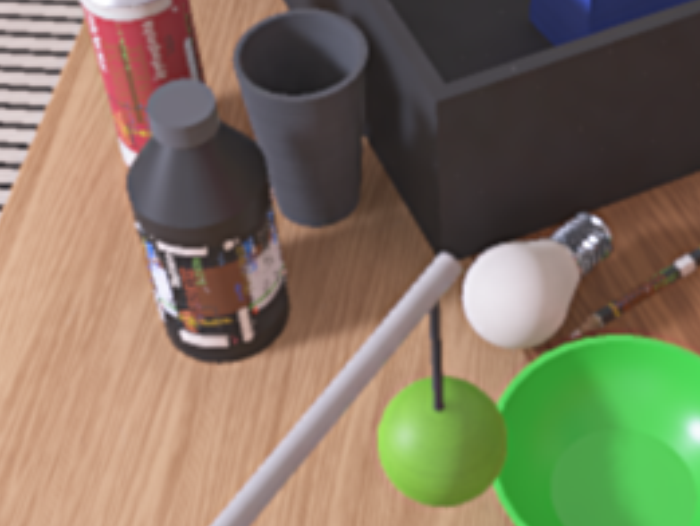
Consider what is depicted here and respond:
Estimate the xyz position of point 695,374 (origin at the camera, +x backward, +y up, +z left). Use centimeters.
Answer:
(-65.7, -5.1, -15.8)

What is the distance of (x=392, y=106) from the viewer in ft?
2.393

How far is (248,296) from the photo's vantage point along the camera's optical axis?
2.249ft

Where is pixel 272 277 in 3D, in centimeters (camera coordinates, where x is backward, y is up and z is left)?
(-69.4, -0.7, 3.7)

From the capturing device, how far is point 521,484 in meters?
0.646

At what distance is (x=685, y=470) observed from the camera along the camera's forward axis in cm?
65.6

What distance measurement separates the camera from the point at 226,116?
0.830 metres

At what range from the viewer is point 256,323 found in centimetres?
70.3

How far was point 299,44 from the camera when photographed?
73.8cm

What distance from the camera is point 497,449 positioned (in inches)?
17.02
